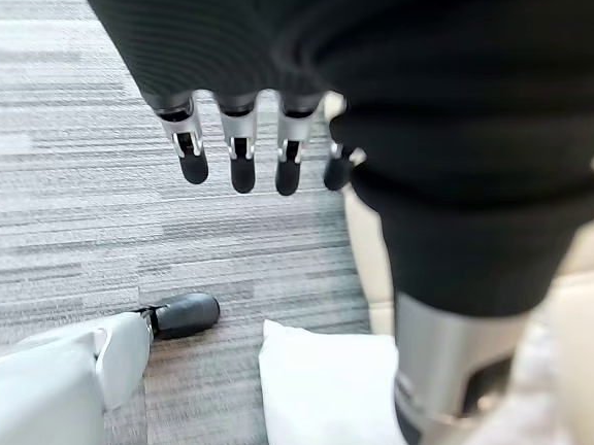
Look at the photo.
The distance from the camera to the point at <74, 120> is 0.612 m.
The camera sees the point at <325, 203> at a depth of 0.662 m.
The distance separating the point at <517, 346> and the point at <325, 203> is roughly 0.593 m.
From the lens, the point at <164, 203> is about 0.603 m away.
Of the point at <26, 239> and the point at <517, 346>, nearest the camera position is the point at <517, 346>.
